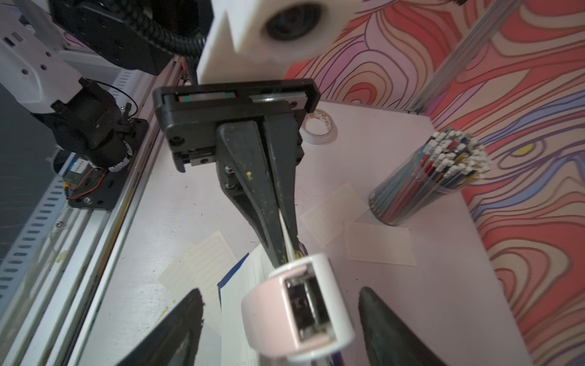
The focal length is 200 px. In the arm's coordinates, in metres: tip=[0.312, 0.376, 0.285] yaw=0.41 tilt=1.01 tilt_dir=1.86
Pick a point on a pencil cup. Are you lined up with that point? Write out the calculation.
Pencil cup: at (409, 189)
Going straight down, the gripper lands at: (284, 299)
Gap right in the image ≈ 0.247 m
Gap up in the image ≈ 0.163 m
Image right, in the arm's axes = (cos(yaw), sin(yaw)) = (cos(0.41), sin(0.41)) = (0.917, 0.399)
Image up, in the arm's axes = (-sin(yaw), cos(yaw)) = (-0.399, 0.917)
Move = gap right × image right + gap up × image up = 0.247 × (0.917, 0.399) + 0.163 × (-0.399, 0.917) = (0.161, 0.248) m
Goal = tip + move = (0.312, 0.376) + (0.161, 0.248) = (0.473, 0.624) m
Length of the move = √(0.161² + 0.248²) = 0.296 m
Lined up (within 0.02 m)? 0.296 ≥ 0.02, so no
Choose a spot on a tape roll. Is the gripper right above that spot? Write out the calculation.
Tape roll: at (315, 139)
Going straight down, the gripper lands at: (284, 299)
Gap right in the image ≈ 0.125 m
Gap up in the image ≈ 0.330 m
Image right, in the arm's axes = (cos(yaw), sin(yaw)) = (cos(0.41), sin(0.41)) = (0.917, 0.399)
Image up, in the arm's axes = (-sin(yaw), cos(yaw)) = (-0.399, 0.917)
Move = gap right × image right + gap up × image up = 0.125 × (0.917, 0.399) + 0.330 × (-0.399, 0.917) = (-0.017, 0.352) m
Goal = tip + move = (0.312, 0.376) + (-0.017, 0.352) = (0.295, 0.728) m
Length of the move = √((-0.017)² + 0.352²) = 0.352 m
Lined up (within 0.02 m)? 0.352 ≥ 0.02, so no
